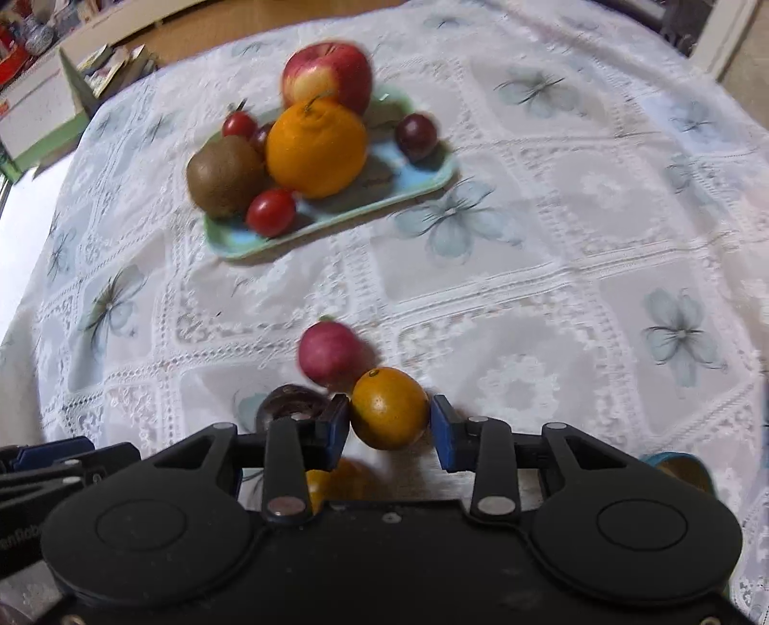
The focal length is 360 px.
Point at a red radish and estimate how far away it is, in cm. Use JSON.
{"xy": [329, 356], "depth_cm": 17.2}
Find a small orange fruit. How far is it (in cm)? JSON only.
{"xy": [390, 406], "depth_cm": 13.0}
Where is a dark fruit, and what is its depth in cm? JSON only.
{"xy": [415, 133], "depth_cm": 23.1}
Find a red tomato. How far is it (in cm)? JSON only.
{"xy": [270, 213], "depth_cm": 21.1}
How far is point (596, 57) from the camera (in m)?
0.342
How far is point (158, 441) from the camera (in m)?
0.165
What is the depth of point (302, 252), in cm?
22.7
